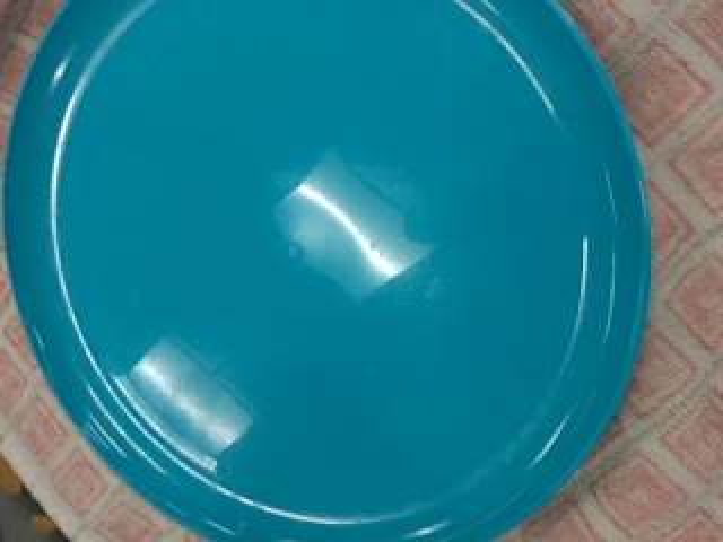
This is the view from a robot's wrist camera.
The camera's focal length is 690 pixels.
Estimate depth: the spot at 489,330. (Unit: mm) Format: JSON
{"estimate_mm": 169}
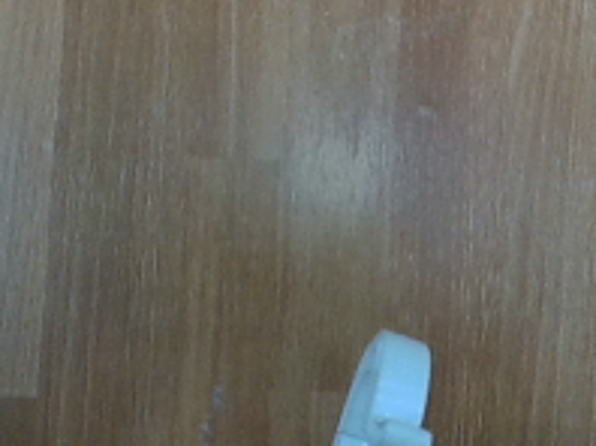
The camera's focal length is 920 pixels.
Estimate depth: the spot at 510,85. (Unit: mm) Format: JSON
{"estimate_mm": 225}
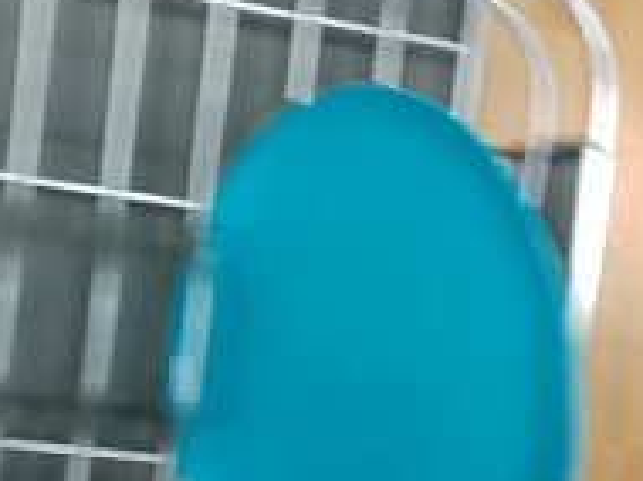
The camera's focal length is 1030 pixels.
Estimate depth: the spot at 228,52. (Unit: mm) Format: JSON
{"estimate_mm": 379}
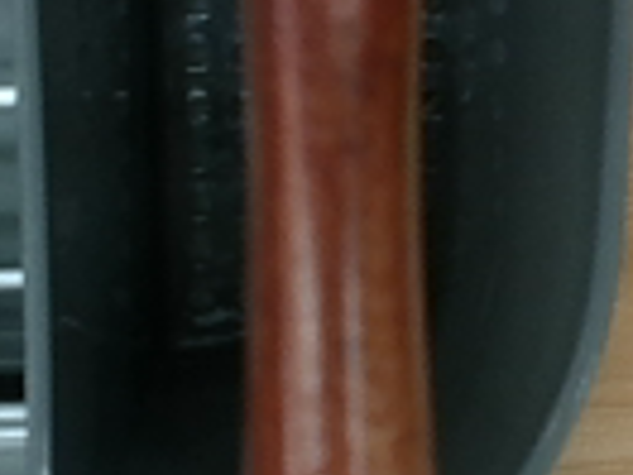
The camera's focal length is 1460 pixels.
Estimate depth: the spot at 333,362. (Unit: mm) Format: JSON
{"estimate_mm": 91}
